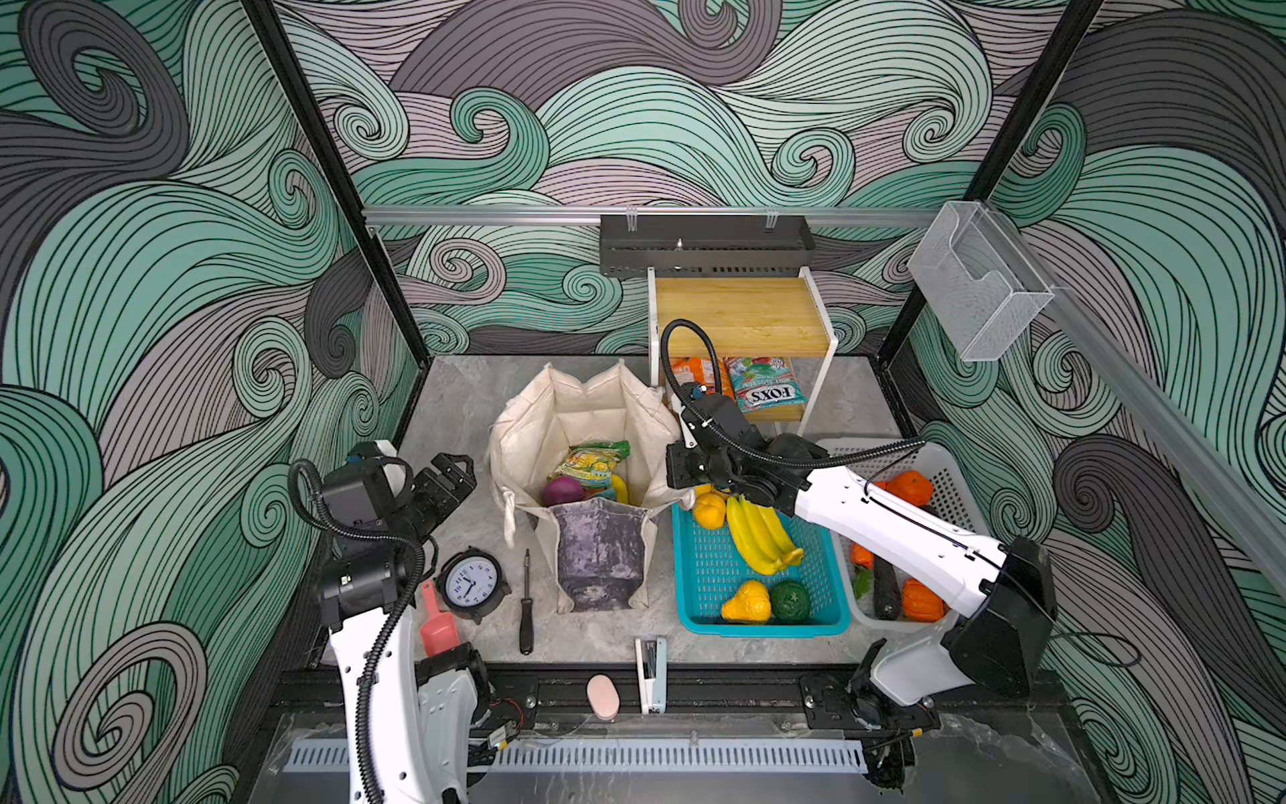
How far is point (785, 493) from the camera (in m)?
0.53
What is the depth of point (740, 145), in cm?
88.2
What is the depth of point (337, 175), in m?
0.89
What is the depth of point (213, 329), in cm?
65.7
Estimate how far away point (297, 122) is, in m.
0.82
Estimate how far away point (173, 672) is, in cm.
59.9
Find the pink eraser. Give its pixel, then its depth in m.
(602, 694), 0.743 m
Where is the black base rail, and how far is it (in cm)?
(540, 699), 75.9 cm
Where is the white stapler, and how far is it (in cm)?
(652, 654), 77.3 cm
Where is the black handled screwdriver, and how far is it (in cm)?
(527, 608), 83.6 cm
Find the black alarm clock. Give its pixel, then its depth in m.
(469, 582), 0.847 m
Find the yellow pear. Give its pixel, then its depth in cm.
(751, 602), 79.3 cm
